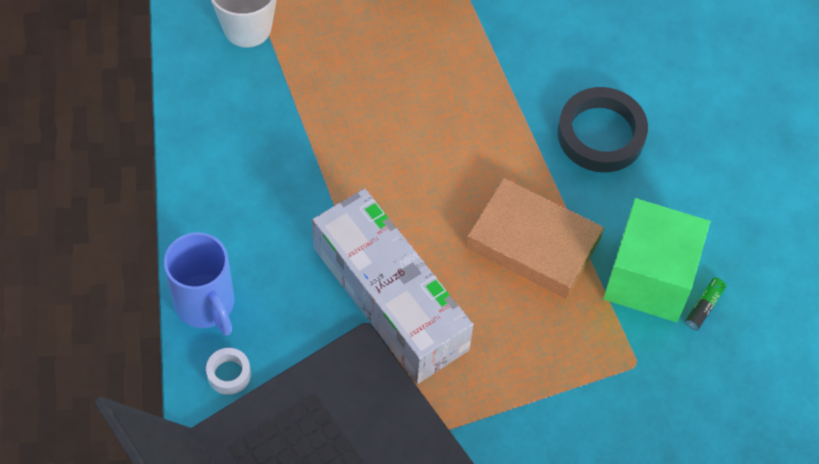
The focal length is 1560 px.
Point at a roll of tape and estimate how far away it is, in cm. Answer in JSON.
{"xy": [612, 103], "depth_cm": 188.2}
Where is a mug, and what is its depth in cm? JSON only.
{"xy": [200, 269], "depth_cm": 175.8}
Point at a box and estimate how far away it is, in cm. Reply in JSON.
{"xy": [391, 285], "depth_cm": 169.4}
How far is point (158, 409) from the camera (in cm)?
264.0
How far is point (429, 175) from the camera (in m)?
1.84
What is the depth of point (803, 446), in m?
1.70
